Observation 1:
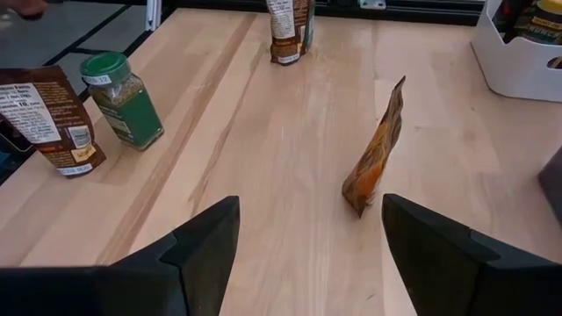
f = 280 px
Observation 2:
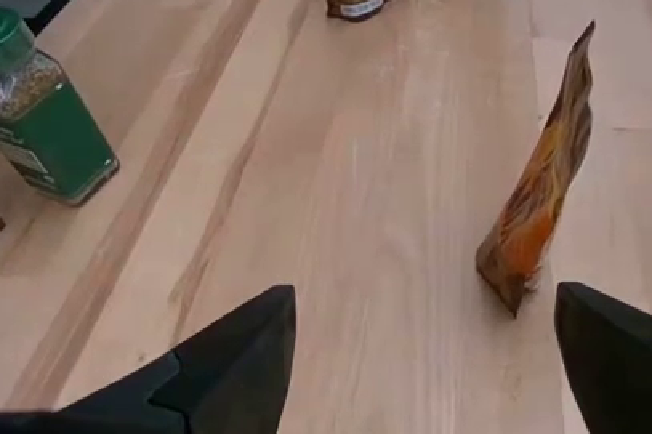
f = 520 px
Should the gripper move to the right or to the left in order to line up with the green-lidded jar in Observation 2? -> left
